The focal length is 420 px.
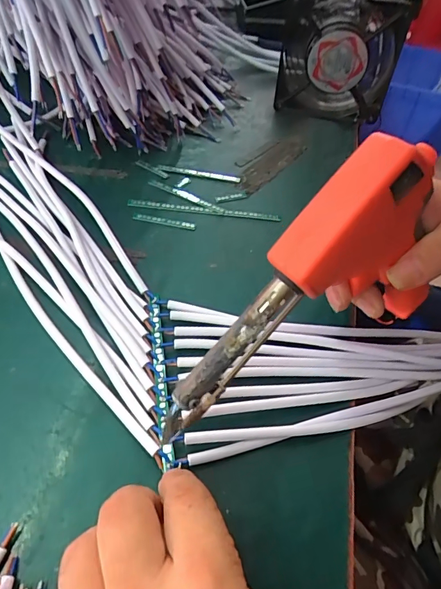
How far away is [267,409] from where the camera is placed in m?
0.253

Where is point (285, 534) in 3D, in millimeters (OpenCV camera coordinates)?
(35, 128, 222)

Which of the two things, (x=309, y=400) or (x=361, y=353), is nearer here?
(x=309, y=400)

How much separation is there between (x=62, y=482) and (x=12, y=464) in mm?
31

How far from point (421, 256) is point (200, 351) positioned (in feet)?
0.479

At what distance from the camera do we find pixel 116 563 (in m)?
0.156

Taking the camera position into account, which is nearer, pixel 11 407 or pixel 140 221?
pixel 11 407

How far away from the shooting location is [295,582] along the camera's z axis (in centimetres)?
20.8

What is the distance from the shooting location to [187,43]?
0.484 meters

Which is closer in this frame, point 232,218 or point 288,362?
point 288,362

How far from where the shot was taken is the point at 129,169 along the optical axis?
16.15 inches

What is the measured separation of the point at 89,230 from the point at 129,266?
0.163ft

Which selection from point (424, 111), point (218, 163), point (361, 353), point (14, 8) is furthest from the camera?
point (424, 111)

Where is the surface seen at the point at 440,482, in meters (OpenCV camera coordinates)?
(0.171, 0.146, 0.317)

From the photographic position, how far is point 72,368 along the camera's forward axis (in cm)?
27.0

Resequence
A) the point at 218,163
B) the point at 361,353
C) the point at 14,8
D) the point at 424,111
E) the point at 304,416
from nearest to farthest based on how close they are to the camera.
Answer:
the point at 304,416, the point at 361,353, the point at 14,8, the point at 218,163, the point at 424,111

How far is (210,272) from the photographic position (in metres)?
0.332

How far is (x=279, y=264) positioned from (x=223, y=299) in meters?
0.118

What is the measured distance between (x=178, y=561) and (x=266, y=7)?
67.4 cm

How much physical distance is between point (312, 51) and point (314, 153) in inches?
3.93

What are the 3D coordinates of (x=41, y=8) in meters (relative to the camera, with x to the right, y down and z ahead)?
(-0.143, -0.229, 0.346)

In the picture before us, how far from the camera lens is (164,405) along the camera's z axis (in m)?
0.252

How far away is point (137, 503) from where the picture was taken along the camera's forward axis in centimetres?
17.6
